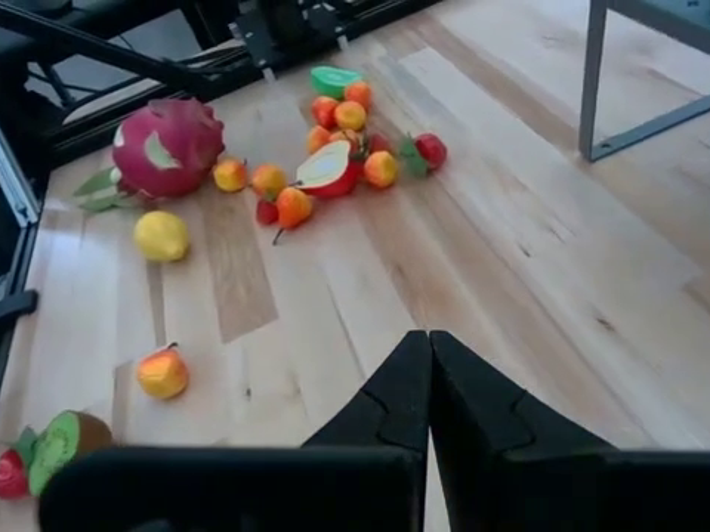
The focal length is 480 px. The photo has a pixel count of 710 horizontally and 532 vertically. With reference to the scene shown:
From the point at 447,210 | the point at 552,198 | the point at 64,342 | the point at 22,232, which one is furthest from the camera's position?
the point at 22,232

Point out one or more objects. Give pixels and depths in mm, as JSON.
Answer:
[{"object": "dragon fruit", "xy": [170, 145], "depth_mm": 453}]

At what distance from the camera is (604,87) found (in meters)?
0.427

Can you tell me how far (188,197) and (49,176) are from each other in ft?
0.844

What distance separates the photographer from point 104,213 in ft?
1.754

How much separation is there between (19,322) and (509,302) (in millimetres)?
431

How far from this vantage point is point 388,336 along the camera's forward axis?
32.3cm

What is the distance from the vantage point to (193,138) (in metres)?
0.460

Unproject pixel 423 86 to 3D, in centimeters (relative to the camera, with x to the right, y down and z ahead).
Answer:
(7.6, -19.7, 52.1)

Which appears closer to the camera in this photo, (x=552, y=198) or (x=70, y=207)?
(x=552, y=198)

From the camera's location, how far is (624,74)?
431 mm

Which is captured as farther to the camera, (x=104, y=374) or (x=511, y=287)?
(x=104, y=374)

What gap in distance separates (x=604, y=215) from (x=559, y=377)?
0.136 metres

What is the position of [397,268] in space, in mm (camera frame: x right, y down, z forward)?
(32, 2, 361)

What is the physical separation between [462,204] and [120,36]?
2.845 ft

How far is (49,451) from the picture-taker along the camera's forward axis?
30.2 cm

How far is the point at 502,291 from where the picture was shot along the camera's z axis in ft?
1.046

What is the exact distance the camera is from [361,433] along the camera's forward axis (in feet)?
0.197
